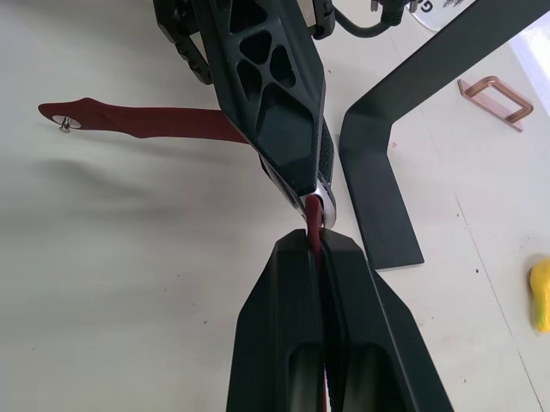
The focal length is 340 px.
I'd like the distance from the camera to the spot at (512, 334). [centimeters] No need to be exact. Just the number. 26
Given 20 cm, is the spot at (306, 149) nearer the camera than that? Yep.
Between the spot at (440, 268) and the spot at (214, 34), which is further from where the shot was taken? spot at (440, 268)
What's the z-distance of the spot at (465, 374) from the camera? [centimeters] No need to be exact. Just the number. 22
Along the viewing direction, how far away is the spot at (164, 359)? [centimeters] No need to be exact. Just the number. 14
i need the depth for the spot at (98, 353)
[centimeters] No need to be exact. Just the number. 12
